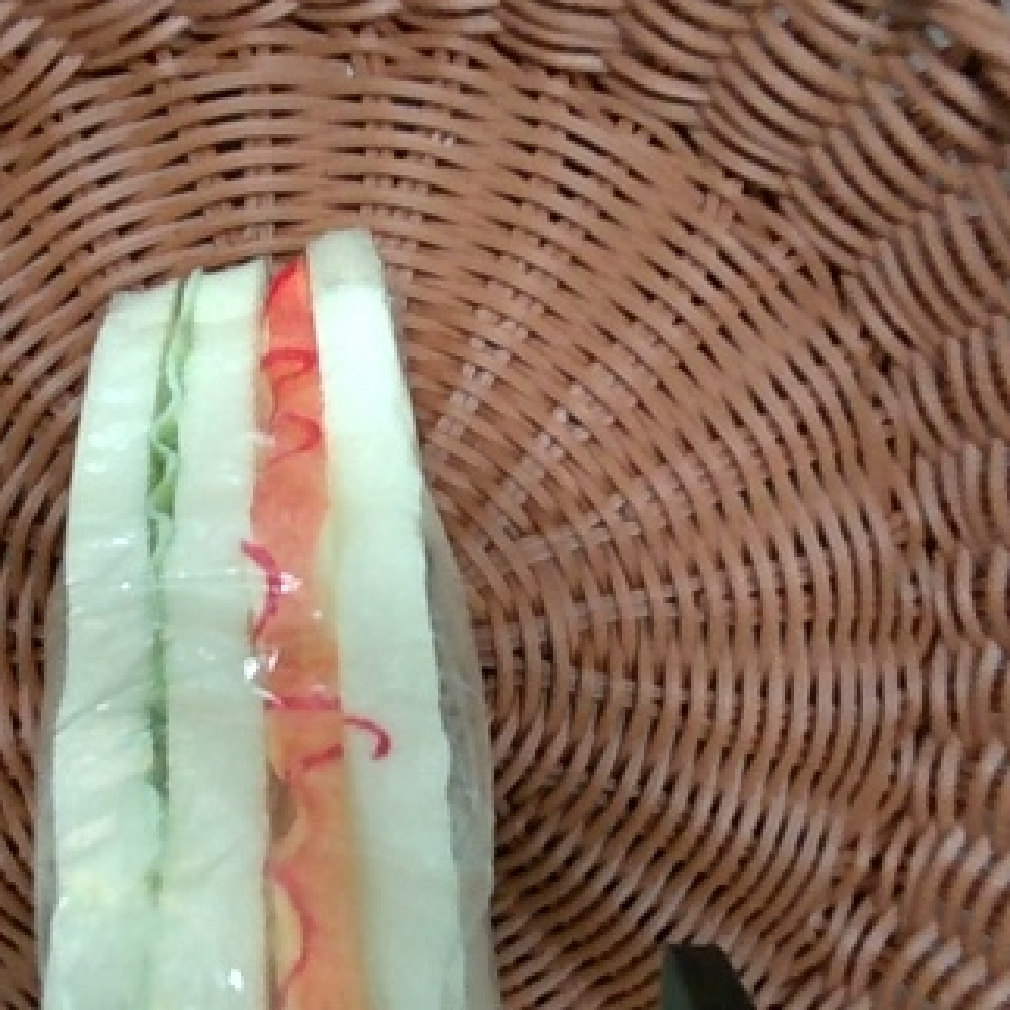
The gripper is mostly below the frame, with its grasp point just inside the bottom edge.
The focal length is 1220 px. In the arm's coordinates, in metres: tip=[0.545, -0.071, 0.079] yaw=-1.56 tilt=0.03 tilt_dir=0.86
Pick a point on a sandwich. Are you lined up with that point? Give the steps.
Sandwich: at (264, 811)
Going straight down, the gripper lands at: (312, 964)
Offset right in the picture ≈ -0.004 m
Offset up in the picture ≈ 0.029 m
Picture right, in the arm's axes = (cos(yaw), sin(yaw)) = (cos(-1.56), sin(-1.56)) = (0.011, -1.000)
Picture up, in the arm's axes = (-sin(yaw), cos(yaw)) = (1.000, 0.011)
Move = offset right × picture right + offset up × picture up = -0.004 × (0.011, -1.000) + 0.029 × (1.000, 0.011) = (0.029, 0.004) m
Goal = tip + move = (0.545, -0.071) + (0.029, 0.004) = (0.574, -0.067) m
Distance to move = √(0.029² + 0.004²) = 0.029 m
Lined up (within 0.02 m)? 0.029 ≥ 0.02, so no
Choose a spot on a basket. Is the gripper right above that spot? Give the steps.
Basket: at (895, 436)
Going straight down, the gripper lands at: (312, 964)
Offset right in the picture ≈ 0.100 m
Offset up in the picture ≈ 0.067 m
Picture right, in the arm's axes = (cos(yaw), sin(yaw)) = (cos(-1.56), sin(-1.56)) = (0.011, -1.000)
Picture up, in the arm's axes = (-sin(yaw), cos(yaw)) = (1.000, 0.011)
Move = offset right × picture right + offset up × picture up = 0.100 × (0.011, -1.000) + 0.067 × (1.000, 0.011) = (0.068, -0.099) m
Goal = tip + move = (0.545, -0.071) + (0.068, -0.099) = (0.613, -0.170) m
Distance to move = √(0.068² + (-0.099)²) = 0.120 m
Lined up (within 0.02 m)? 0.120 ≥ 0.02, so no
